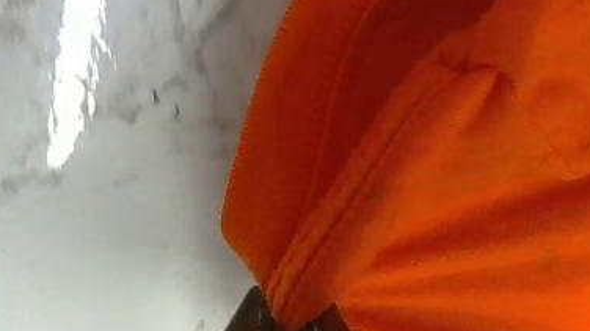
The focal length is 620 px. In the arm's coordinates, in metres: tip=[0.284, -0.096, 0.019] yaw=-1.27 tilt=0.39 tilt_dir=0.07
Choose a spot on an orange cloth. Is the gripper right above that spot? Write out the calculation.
Orange cloth: at (513, 154)
Where the gripper would land: (283, 275)
Offset right in the picture ~ 0.048 m
Offset up in the picture ~ 0.037 m
Picture right, in the arm's axes = (cos(yaw), sin(yaw)) = (cos(-1.27), sin(-1.27)) = (0.296, -0.955)
Picture up, in the arm's axes = (-sin(yaw), cos(yaw)) = (0.955, 0.296)
Move = offset right * picture right + offset up * picture up = 0.048 * (0.296, -0.955) + 0.037 * (0.955, 0.296) = (0.050, -0.035) m
New position = tip + move = (0.284, -0.096) + (0.050, -0.035) = (0.334, -0.131) m
Length of the move = sqrt(0.050**2 + (-0.035)**2) = 0.061 m
Lined up (within 0.02 m)? 0.061 >= 0.02, so no
